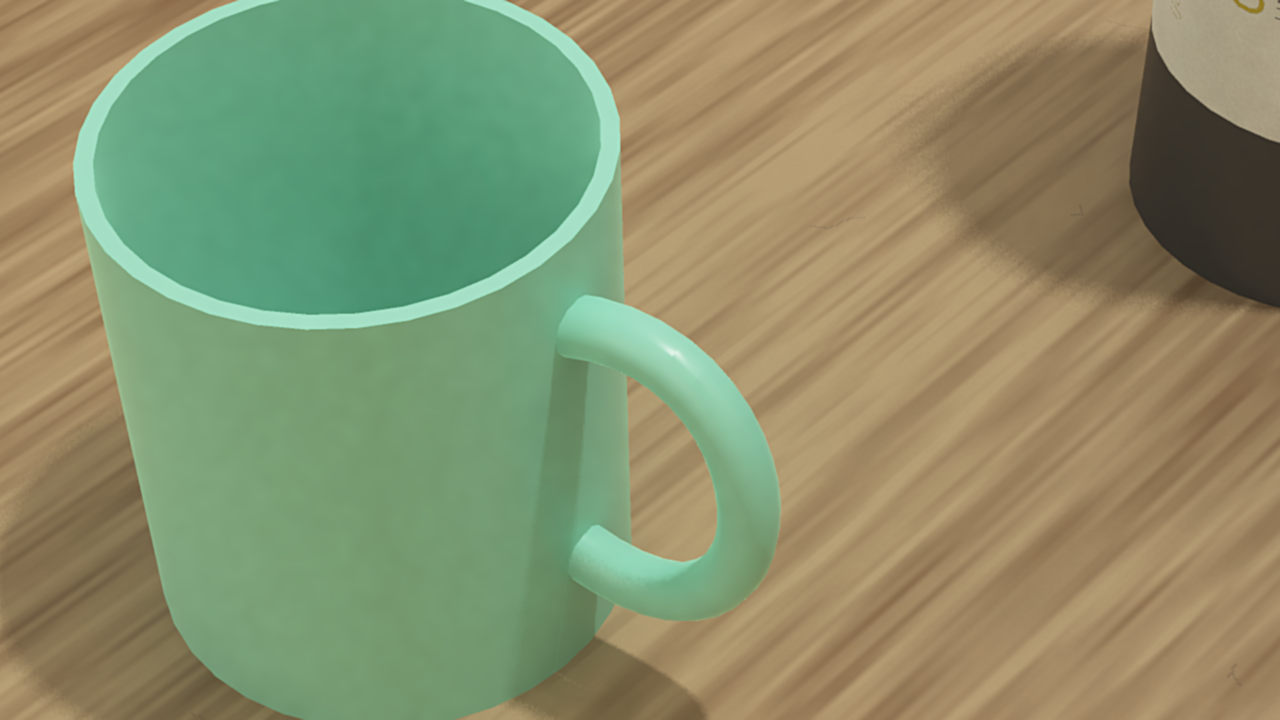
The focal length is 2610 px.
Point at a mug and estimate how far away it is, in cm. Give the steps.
Location: (413, 430)
Endpoints: (132, 447), (622, 250)
Size in pixels = sqrt((622 - 132)**2 + (447 - 250)**2) = 528 px
Actual size ~ 8.6 cm
Distance from the camera = focal length * actual size / size in pixels = 2610 * 8.6 / 528 = 42.5 cm
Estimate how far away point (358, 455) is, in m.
0.40
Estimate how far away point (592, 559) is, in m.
0.43
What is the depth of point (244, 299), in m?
0.47
